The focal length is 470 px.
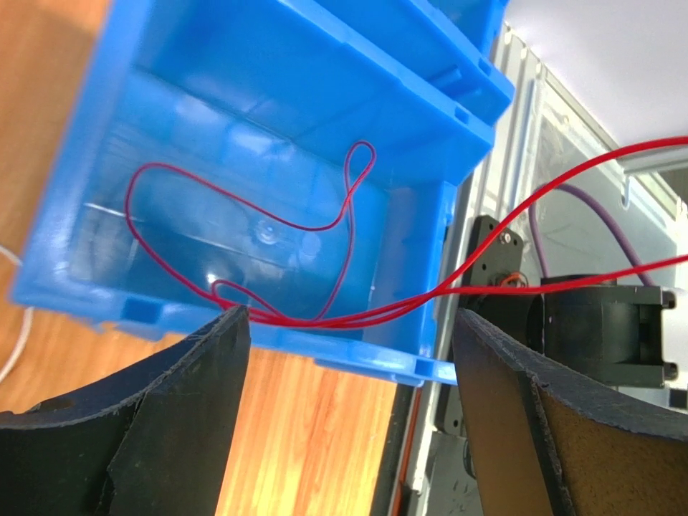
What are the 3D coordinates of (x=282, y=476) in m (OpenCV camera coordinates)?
(-0.040, 0.143, 0.303)

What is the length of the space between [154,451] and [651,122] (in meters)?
0.67

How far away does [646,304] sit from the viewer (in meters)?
0.30

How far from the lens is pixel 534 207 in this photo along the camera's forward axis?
1.599ft

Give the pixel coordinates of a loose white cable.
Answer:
[27, 330]

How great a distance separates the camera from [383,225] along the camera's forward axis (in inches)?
14.35

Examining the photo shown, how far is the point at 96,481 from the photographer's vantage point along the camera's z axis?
0.06 metres

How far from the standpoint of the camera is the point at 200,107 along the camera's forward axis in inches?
11.10

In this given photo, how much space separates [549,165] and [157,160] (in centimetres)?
42.2

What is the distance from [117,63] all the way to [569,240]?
0.51 meters

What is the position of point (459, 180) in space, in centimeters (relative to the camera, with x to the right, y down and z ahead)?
(8.2, -5.5, 32.6)

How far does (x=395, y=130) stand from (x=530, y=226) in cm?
26.7

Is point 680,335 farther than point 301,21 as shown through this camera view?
Yes

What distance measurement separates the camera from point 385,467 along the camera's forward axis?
366 mm

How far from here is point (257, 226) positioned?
30.0cm

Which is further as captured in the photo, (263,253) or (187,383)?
(263,253)

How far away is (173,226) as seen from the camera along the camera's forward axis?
268mm

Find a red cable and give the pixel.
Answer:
(318,228)

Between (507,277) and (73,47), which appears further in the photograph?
(507,277)
